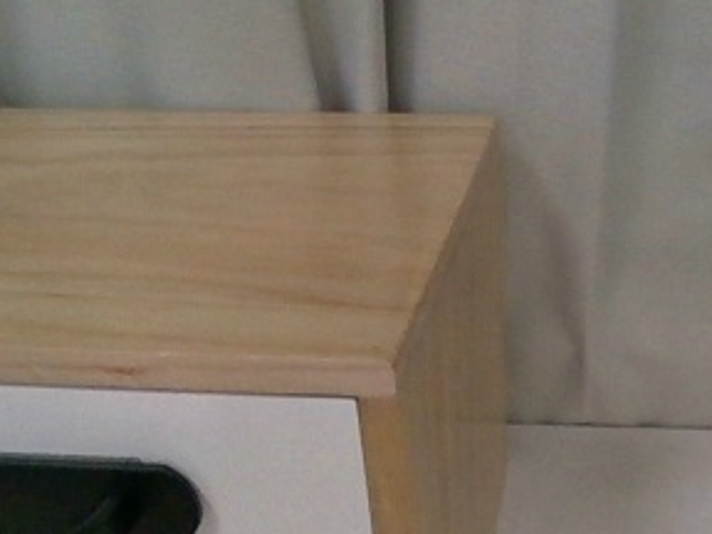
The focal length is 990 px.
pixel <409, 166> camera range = 44.1 cm
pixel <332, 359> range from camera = 27.8 cm
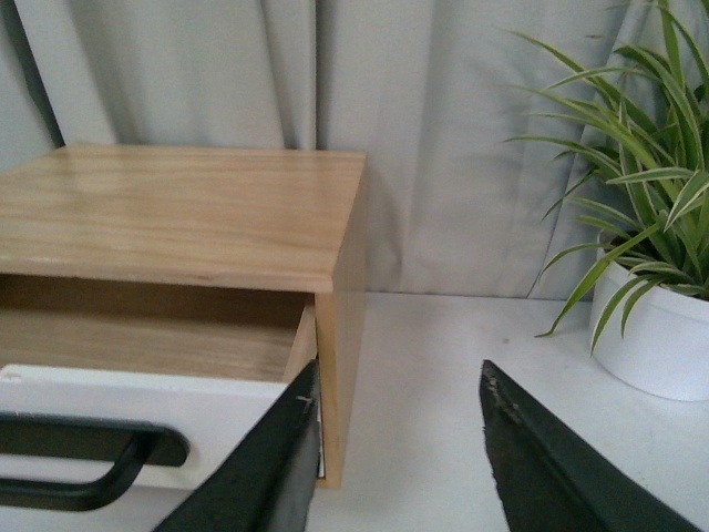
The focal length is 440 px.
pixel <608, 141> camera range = 44.5 cm
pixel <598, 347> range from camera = 48.8 cm
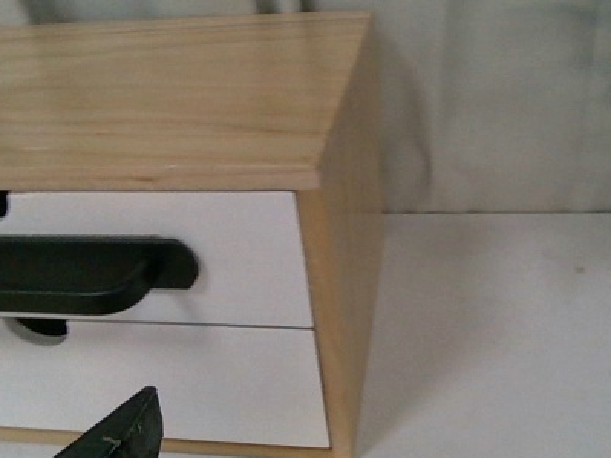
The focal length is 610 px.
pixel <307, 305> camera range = 30.2 cm
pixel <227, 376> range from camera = 34.4 cm
